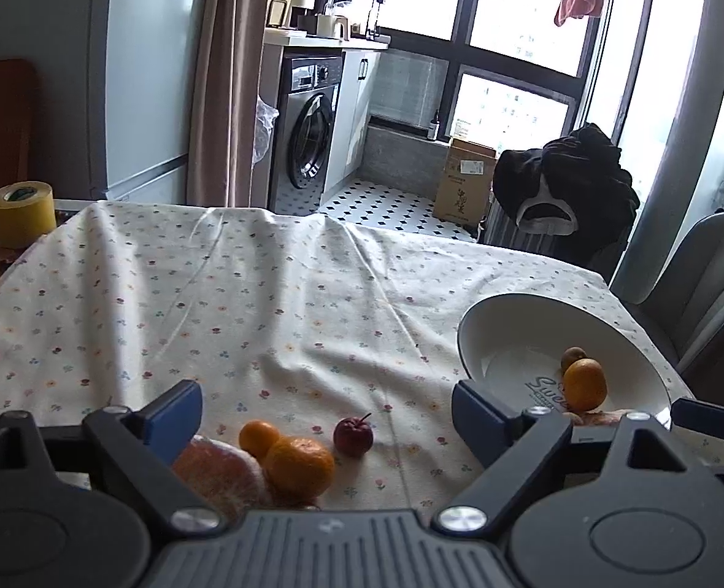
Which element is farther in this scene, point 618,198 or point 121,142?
point 618,198

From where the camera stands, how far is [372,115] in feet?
9.042

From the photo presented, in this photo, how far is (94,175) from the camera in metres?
0.859

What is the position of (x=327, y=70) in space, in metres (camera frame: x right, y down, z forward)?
(-0.136, -0.943, 1.768)

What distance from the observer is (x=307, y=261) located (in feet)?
1.531

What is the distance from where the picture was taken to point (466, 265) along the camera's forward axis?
539 mm

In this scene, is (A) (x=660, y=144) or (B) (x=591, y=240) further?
(A) (x=660, y=144)

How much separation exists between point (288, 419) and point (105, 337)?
6.04 inches

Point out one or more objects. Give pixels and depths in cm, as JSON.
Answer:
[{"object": "wrapped pale fruit", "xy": [218, 473], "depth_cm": 23.0}, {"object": "small red fruit", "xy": [353, 434], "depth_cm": 27.5}, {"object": "tangerine", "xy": [300, 467], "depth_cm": 23.2}]

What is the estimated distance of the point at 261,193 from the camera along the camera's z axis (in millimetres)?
1672

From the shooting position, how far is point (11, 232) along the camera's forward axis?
37.2 centimetres

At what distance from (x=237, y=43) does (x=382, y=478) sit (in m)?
1.171

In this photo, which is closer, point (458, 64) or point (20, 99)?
point (20, 99)

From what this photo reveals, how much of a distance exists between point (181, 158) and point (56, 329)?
93.7cm

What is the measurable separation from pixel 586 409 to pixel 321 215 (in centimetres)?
39.0

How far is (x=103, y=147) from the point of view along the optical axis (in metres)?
0.823

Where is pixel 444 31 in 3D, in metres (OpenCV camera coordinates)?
(0.532, -1.595, 2.437)

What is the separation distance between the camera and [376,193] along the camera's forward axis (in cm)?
268.1
